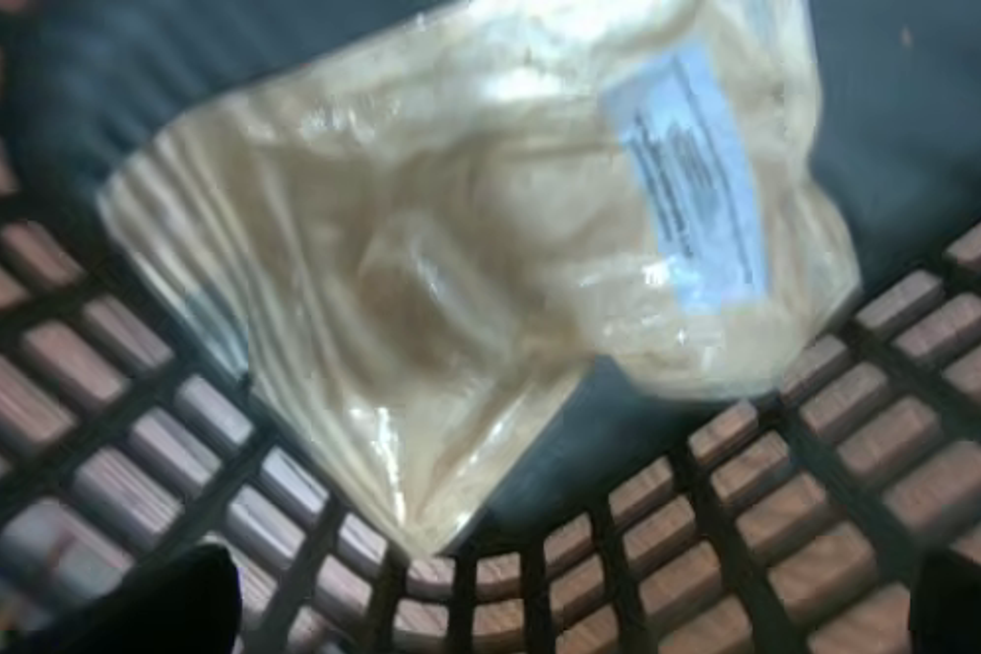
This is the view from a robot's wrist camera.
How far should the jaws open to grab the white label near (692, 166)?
3.1cm

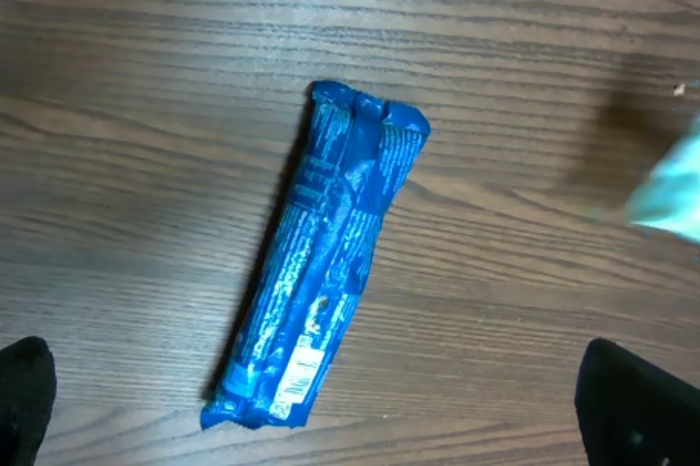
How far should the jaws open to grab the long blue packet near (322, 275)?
5.9cm

